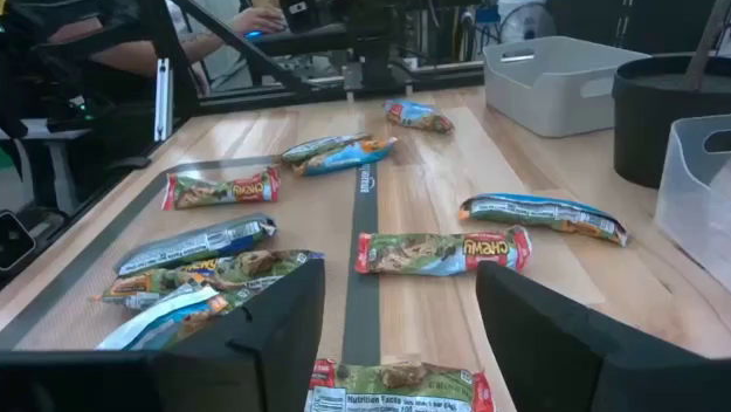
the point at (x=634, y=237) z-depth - 0.315 m
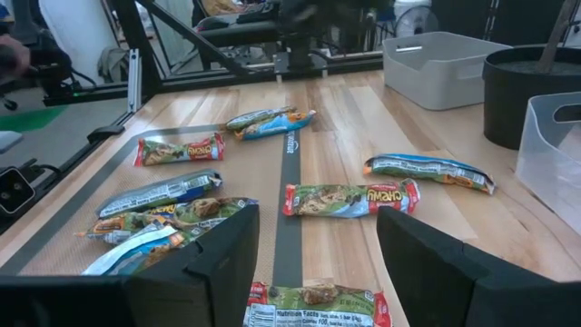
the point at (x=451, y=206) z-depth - 0.297 m
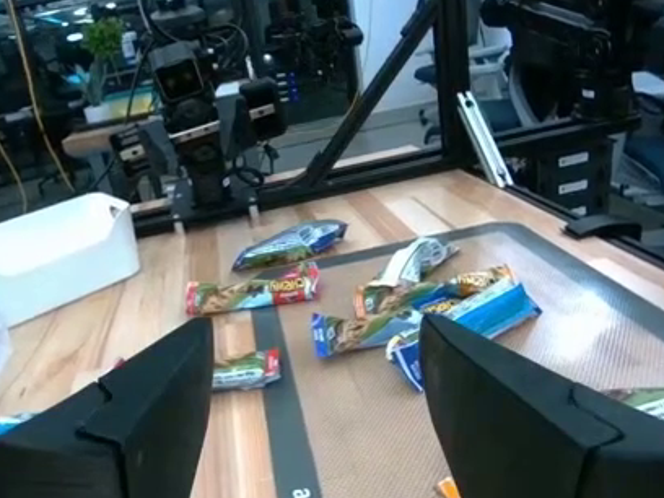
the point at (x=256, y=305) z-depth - 0.490 m
